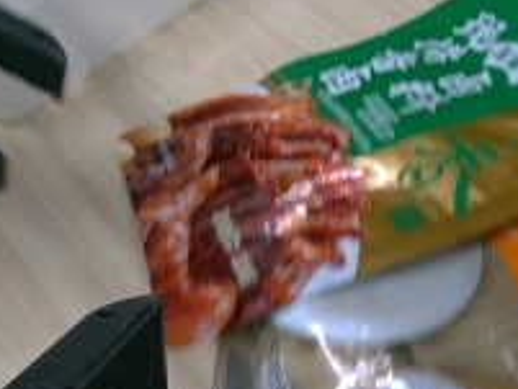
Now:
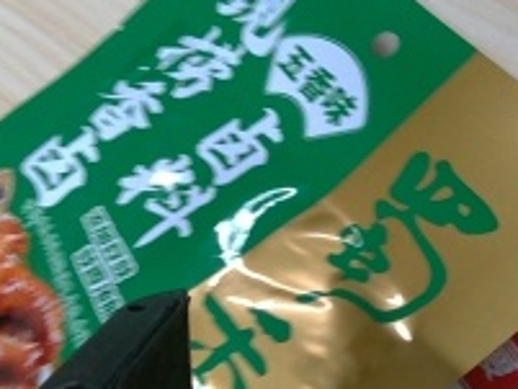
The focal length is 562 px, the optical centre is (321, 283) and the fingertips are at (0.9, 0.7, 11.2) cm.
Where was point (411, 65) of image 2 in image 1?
out of view
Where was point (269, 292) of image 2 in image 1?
[485, 137]
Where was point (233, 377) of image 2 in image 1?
[461, 169]
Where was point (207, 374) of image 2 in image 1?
[445, 166]
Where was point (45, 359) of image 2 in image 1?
[331, 152]
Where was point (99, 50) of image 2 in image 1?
[368, 41]
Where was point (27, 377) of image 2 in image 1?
[322, 156]
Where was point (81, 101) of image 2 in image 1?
[358, 55]
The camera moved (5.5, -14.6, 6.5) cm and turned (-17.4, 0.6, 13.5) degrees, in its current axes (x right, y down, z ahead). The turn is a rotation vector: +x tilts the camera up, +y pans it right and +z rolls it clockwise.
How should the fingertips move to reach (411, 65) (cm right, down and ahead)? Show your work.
In image 1: out of view, so can't triangulate
Depth ≈ 14.6 cm
Right of the camera = (x - centre x) × depth / focal length = (411 - 321) × 14.6 / 562 = 2.3 cm
Down from the camera = (y - centre y) × depth / focal length = (65 - 283) × 14.6 / 562 = -5.7 cm
From the fingertips = (right, down, depth) - fingertips = (2.3, -5.7, 14.6) - (0.9, 0.7, 11.2) = (1.4, -6.4, 3.4) cm
Between the fingers? no
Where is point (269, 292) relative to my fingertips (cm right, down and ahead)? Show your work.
In image 1: (485, 137)
Lens distortion: small
With the camera's turn undone = (485, 137) rotated by (17.4, -0.6, -13.5) degrees = (437, -107)
Parallax in y = -107 - 292 = -399 px
Pixels from centre = -107 - 283 = -390 px
Depth = (focal length × move down - pixels from centre × move ahead) / parallax = (562 × (-14.6) - (-390) × 6.5) / (-399) = (-8205.2 - (-2535)) / (-399) = -5670.2 / (-399) = 14.2 cm
Right of the camera = (x - centre x) × depth / focal length = (269 - 321) × 14.2 / 562 = -1.3 cm
Down from the camera = (y - centre y) × depth / focal length = (292 - 283) × 14.2 / 562 = 0.2 cm
From the fingertips = (right, down, depth) - fingertips = (-1.3, 0.2, 14.2) - (0.9, 0.7, 11.2) = (-2.2, -0.5, 3.0) cm
Between the fingers? no
